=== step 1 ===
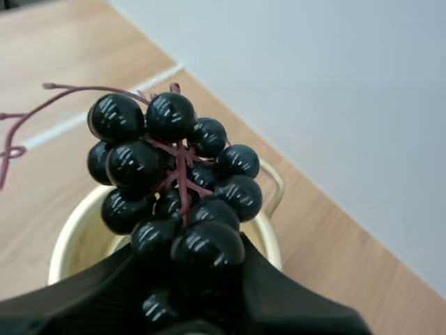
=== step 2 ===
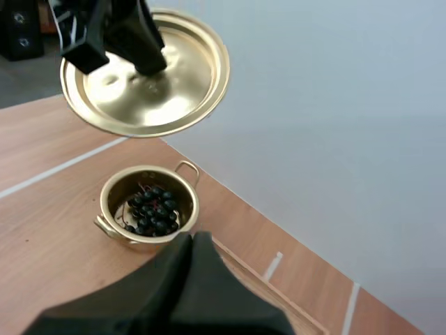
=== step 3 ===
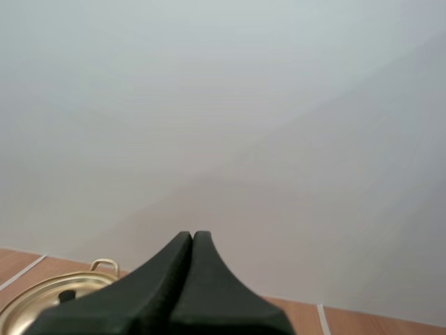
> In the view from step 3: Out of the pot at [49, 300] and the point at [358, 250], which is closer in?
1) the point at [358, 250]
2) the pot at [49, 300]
2
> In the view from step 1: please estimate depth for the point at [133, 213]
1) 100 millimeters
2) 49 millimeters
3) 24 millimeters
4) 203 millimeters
1
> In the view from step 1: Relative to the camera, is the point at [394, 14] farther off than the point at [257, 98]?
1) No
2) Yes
1
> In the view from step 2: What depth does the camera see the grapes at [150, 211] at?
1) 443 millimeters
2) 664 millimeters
1
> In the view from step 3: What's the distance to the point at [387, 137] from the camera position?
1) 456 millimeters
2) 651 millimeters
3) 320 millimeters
1
